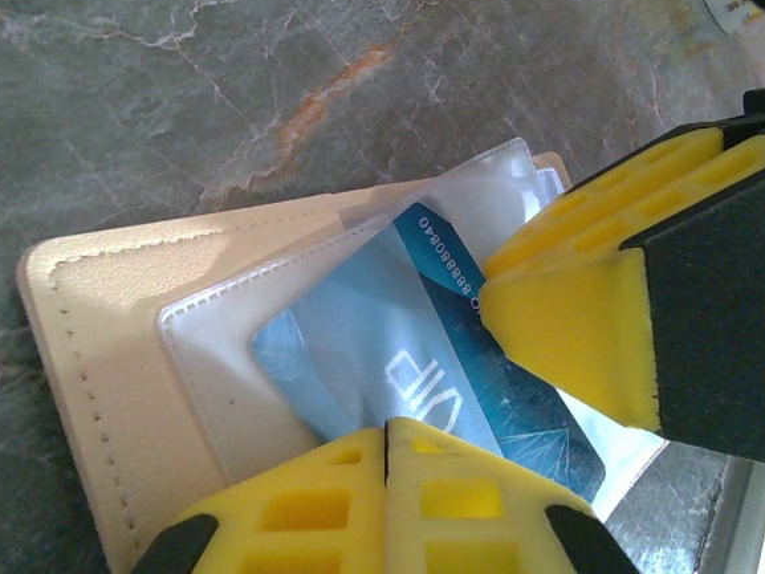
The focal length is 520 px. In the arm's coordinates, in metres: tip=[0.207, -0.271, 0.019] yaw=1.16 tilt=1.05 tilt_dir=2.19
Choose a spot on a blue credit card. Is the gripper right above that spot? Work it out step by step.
Blue credit card: pixel (385, 341)
Spot straight below the gripper: (352, 452)
Error right in the picture ≈ 0.000 m
Error up in the picture ≈ 0.021 m
Picture right, in the arm's axes = (cos(yaw), sin(yaw)) = (cos(1.16), sin(1.16)) = (0.399, 0.917)
Picture up, in the arm's axes = (-sin(yaw), cos(yaw)) = (-0.917, 0.399)
Move = error right * picture right + error up * picture up = 0.000 * (0.399, 0.917) + 0.021 * (-0.917, 0.399) = (-0.019, 0.008) m
Target = tip + move = (0.207, -0.271) + (-0.019, 0.008) = (0.188, -0.263) m
Distance to move = sqrt((-0.019)^2 + 0.008^2) = 0.021 m
Lined up (within 0.02 m)? 0.021 >= 0.02, so no
